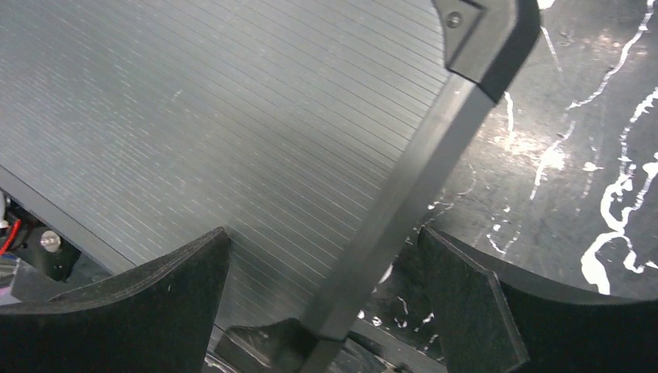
> Find the distance between the spot at pixel column 249, row 179 and the camera. (in inches)
The camera is 5.6 in from the spot at pixel column 249, row 179.
> Would you say the spot at pixel column 197, row 339 lies more than 3 in from where the camera is?
yes
> How much distance separates the camera from the spot at pixel column 621, row 68, in inches?
Close to 7.8 in.
